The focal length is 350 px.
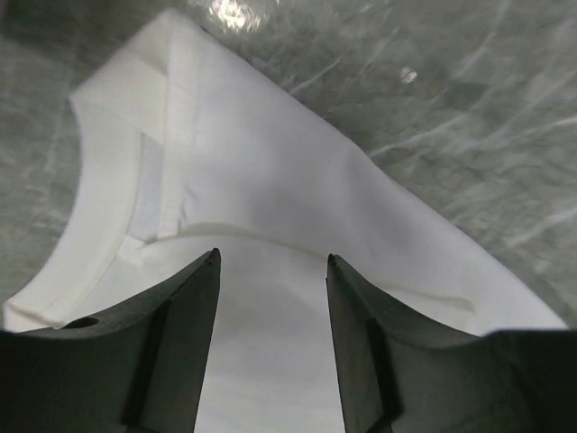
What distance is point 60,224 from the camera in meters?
0.185

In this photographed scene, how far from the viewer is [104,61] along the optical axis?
0.507ft

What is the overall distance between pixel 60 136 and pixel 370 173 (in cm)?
15.3

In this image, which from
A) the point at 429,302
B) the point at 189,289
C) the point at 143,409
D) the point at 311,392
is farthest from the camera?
the point at 311,392

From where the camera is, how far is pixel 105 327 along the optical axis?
70 millimetres

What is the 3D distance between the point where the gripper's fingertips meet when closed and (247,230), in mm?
45

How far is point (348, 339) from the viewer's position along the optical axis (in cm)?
10.0

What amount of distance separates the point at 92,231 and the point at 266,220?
9.4 centimetres

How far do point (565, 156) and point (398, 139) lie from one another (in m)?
0.094

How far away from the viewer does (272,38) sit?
0.155 metres

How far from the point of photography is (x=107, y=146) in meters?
0.170

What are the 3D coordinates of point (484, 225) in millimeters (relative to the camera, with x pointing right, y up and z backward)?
(113, -4, -201)

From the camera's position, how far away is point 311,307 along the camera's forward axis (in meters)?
0.207

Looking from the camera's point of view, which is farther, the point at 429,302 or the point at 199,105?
the point at 429,302

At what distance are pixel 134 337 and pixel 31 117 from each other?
14.7cm

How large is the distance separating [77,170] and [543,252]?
0.265 metres

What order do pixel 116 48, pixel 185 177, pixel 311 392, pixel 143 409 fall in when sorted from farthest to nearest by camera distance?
pixel 311 392 > pixel 185 177 > pixel 116 48 > pixel 143 409

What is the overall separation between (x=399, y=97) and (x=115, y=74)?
0.132m

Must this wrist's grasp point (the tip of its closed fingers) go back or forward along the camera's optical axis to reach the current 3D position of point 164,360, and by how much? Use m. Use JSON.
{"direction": "back", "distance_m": 0.065}

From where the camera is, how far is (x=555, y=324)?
21.2cm

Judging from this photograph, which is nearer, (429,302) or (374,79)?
(374,79)

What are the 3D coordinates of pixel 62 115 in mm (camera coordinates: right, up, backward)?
(-105, 48, -163)

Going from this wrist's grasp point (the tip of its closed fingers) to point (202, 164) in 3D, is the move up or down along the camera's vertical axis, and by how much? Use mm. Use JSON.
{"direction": "up", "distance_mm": 45}

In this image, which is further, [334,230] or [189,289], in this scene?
[334,230]

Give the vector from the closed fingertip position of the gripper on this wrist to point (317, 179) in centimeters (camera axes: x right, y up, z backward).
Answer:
(2.1, 3.7, -3.0)

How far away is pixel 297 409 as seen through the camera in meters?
0.239

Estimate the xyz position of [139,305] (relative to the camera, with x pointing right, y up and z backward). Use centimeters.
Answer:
(-3.7, -2.2, -8.8)
